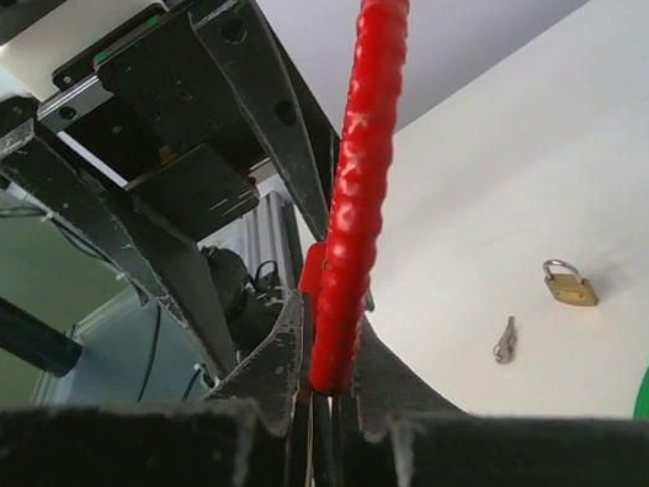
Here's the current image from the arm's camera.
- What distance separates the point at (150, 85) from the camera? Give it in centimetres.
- 19.4 cm
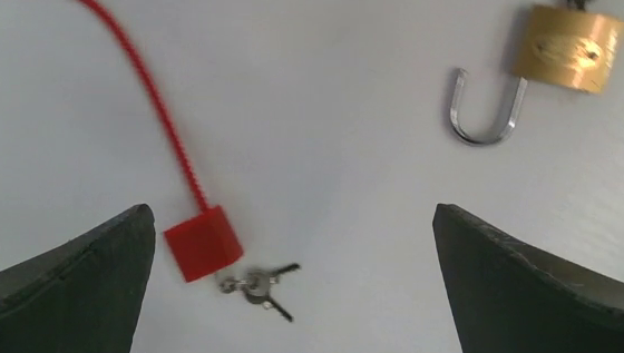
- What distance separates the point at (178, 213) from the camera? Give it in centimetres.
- 27.6 cm
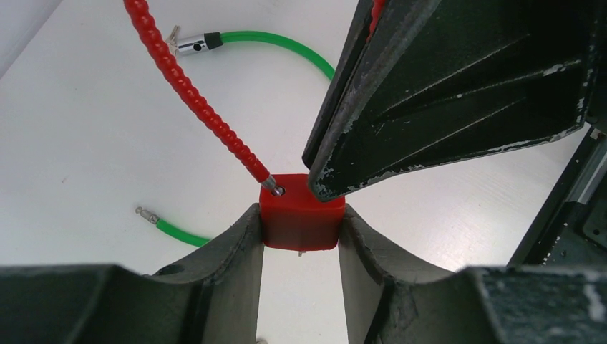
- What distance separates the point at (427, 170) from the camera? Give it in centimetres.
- 37.5 cm
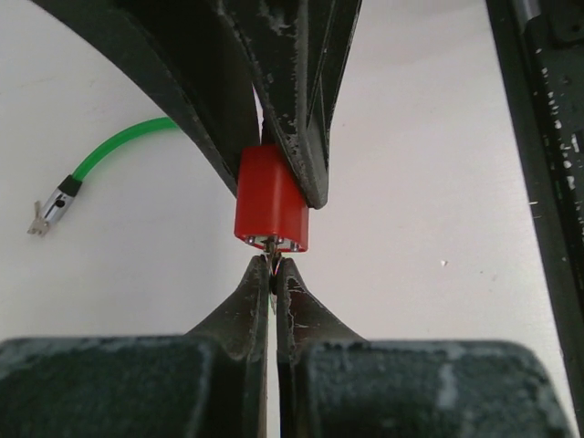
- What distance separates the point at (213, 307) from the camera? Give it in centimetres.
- 38.0 cm
